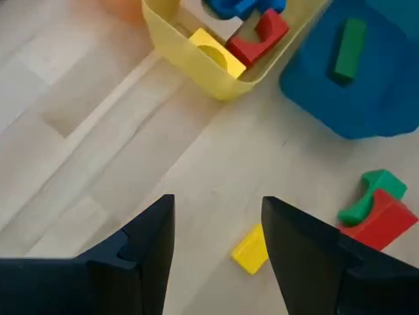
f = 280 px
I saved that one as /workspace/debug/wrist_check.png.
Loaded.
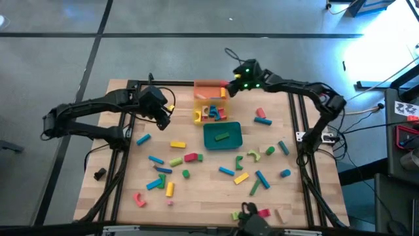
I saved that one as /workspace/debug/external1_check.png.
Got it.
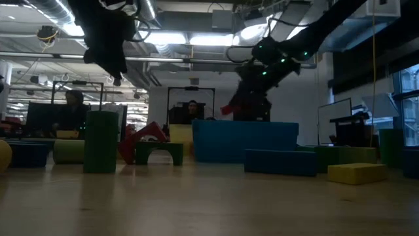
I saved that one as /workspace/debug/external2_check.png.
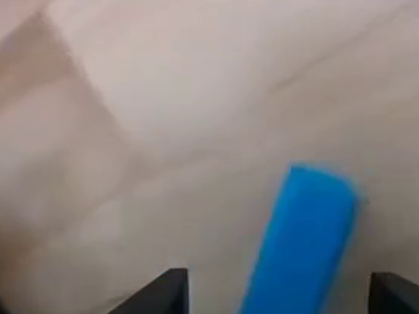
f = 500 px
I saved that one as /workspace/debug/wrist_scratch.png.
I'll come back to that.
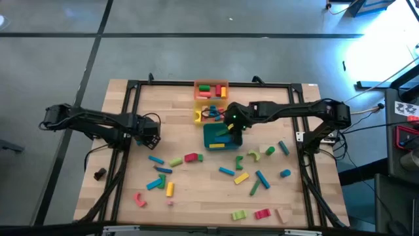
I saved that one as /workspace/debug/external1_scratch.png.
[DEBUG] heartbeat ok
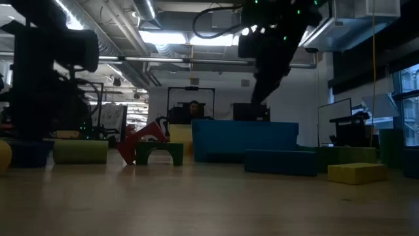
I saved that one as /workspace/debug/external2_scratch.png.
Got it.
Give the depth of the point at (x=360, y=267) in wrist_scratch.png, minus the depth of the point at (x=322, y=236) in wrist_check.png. 1.8 inches
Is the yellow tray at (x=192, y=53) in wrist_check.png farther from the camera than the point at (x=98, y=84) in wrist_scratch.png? yes
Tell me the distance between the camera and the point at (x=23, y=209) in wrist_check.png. 9.5 inches
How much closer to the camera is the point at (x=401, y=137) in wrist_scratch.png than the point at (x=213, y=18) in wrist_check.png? 7.1 inches
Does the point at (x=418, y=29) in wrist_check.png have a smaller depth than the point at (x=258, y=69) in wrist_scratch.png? no
